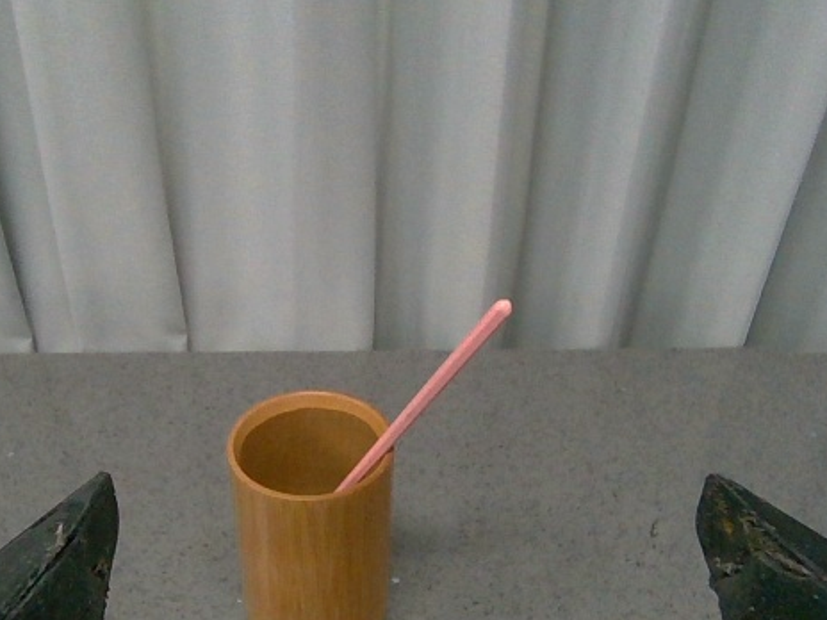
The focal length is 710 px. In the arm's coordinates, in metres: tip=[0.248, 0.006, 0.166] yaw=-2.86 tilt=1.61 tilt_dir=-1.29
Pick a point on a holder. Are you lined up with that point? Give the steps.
Holder: pixel (311, 530)
Going straight down, the gripper lands: below the picture
Gap right in the picture ≈ -0.024 m
Gap up in the picture ≈ 0.164 m
Picture right, in the arm's axes = (cos(yaw), sin(yaw)) = (cos(-2.86), sin(-2.86)) = (-0.961, -0.278)
Picture up, in the arm's axes = (-sin(yaw), cos(yaw)) = (0.278, -0.961)
Move = gap right × picture right + gap up × picture up = -0.024 × (-0.961, -0.278) + 0.164 × (0.278, -0.961) = (0.069, -0.151) m
Goal = tip + move = (0.248, 0.006) + (0.069, -0.151) = (0.317, -0.145) m
Distance to move = √(0.069² + (-0.151)²) = 0.166 m
Lined up (within 0.02 m)? 0.166 ≥ 0.02, so no
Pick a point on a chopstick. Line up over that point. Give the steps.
Chopstick: pixel (426, 394)
Going straight down, the gripper lands: below the picture
Gap right in the picture ≈ 0.029 m
Gap up in the picture ≈ 0.185 m
Picture right, in the arm's axes = (cos(yaw), sin(yaw)) = (cos(-2.86), sin(-2.86)) = (-0.961, -0.278)
Picture up, in the arm's axes = (-sin(yaw), cos(yaw)) = (0.278, -0.961)
Move = gap right × picture right + gap up × picture up = 0.029 × (-0.961, -0.278) + 0.185 × (0.278, -0.961) = (0.024, -0.186) m
Goal = tip + move = (0.248, 0.006) + (0.024, -0.186) = (0.272, -0.180) m
Distance to move = √(0.024² + (-0.186)²) = 0.188 m
Lined up to begin with (within 0.02 m)? 0.188 ≥ 0.02, so no
